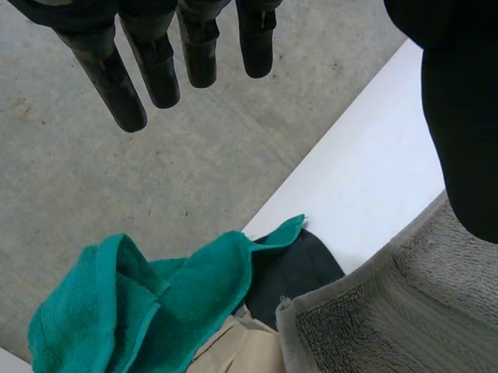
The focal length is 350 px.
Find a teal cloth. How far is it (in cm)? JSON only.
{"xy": [124, 325], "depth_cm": 29.2}
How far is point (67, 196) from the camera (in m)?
0.58
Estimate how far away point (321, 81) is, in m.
0.70
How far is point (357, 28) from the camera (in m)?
0.71
